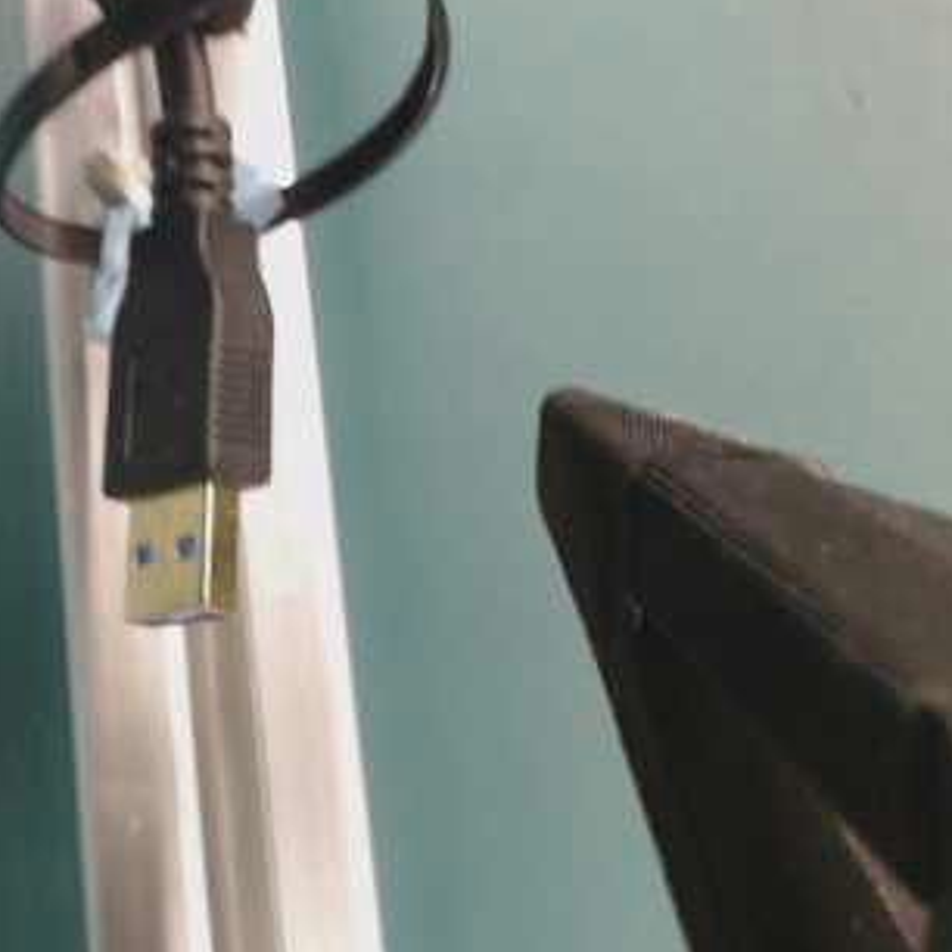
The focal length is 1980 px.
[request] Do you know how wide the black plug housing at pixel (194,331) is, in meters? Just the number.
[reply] 0.015
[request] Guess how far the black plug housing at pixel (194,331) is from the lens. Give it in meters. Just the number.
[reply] 0.176
